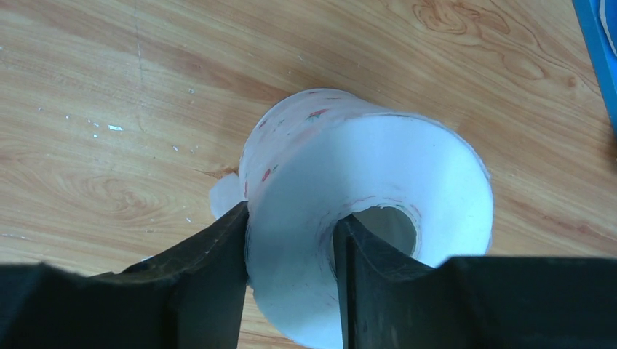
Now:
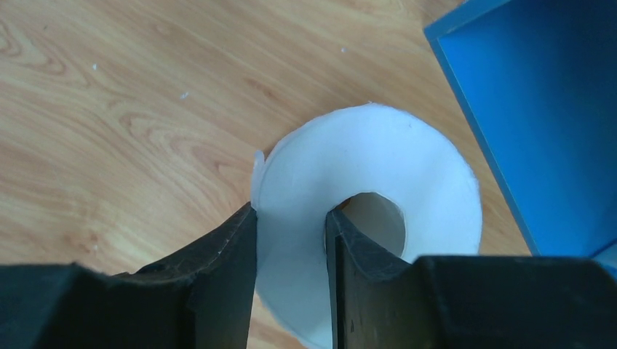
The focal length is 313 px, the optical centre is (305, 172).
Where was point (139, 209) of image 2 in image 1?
out of view
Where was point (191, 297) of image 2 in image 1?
on the gripper
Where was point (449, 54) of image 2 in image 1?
out of view
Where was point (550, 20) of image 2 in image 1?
out of view
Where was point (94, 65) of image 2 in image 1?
out of view
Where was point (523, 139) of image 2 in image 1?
out of view
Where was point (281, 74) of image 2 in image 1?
out of view
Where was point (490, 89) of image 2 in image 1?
out of view
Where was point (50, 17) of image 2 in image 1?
out of view
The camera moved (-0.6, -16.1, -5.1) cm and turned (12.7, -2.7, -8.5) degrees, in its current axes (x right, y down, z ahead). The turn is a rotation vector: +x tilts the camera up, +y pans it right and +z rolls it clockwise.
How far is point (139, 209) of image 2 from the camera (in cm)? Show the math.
Match in image 1: out of view, so can't triangulate
Estimated depth ≈ 23.8 cm
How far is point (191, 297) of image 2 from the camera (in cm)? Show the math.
Match in image 1: it moves with the camera, so can't triangulate
Estimated depth ≈ 6.2 cm
